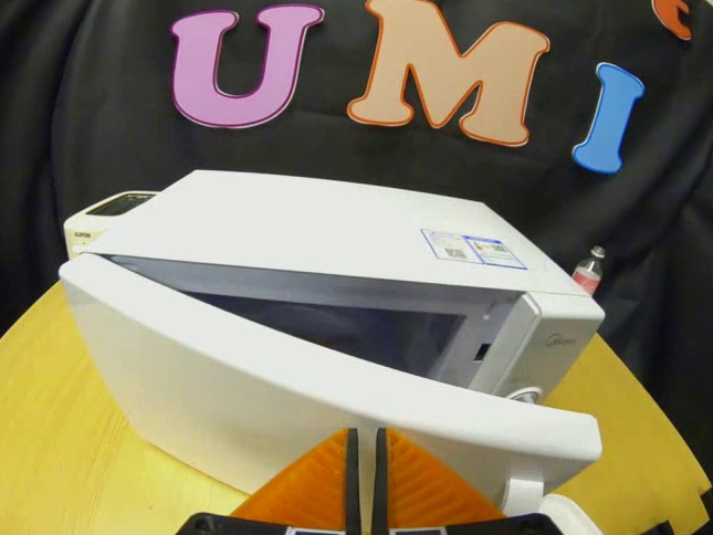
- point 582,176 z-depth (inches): 24
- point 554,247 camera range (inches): 27
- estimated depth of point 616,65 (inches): 19
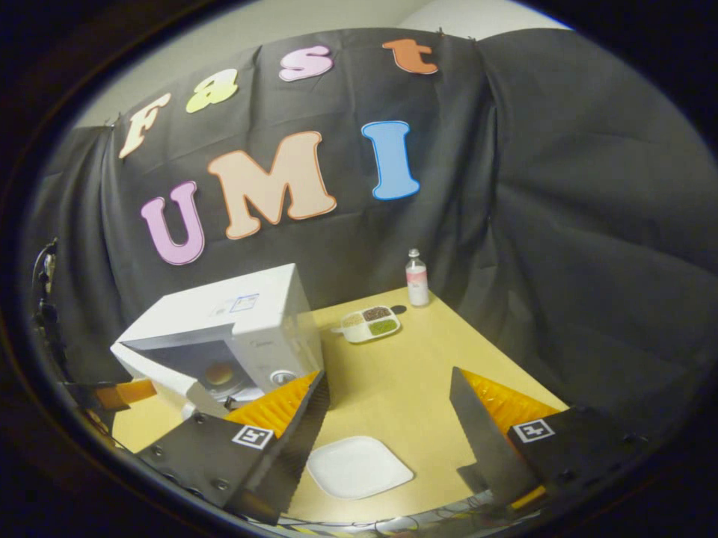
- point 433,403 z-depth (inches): 14
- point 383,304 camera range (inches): 30
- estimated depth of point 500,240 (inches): 30
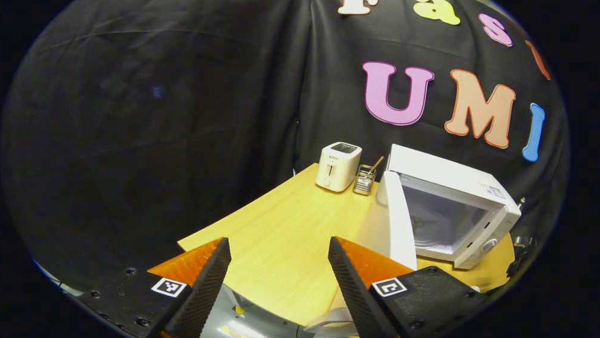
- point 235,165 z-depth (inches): 27
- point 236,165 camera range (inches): 27
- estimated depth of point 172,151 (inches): 18
